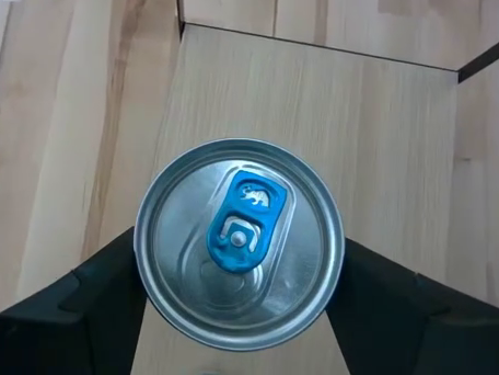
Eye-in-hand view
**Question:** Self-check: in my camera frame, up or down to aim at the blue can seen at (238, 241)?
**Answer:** Up

